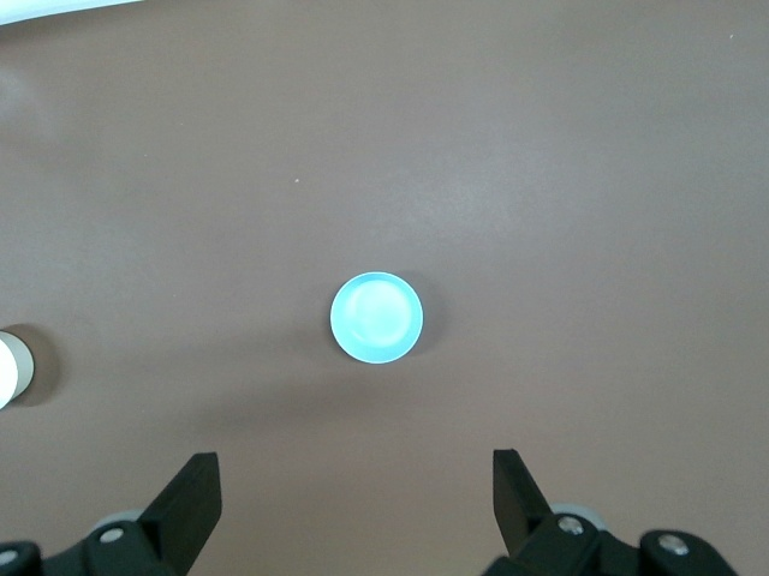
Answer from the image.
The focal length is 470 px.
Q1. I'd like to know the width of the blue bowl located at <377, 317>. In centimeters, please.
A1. My estimate is 12.4 cm.

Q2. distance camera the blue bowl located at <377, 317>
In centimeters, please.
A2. It's roughly 64.4 cm from the lens.

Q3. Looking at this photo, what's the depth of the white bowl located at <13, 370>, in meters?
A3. The white bowl located at <13, 370> sits about 0.618 m away.

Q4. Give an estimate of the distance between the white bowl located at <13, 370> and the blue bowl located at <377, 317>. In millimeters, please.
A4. Straight line: 494 mm.

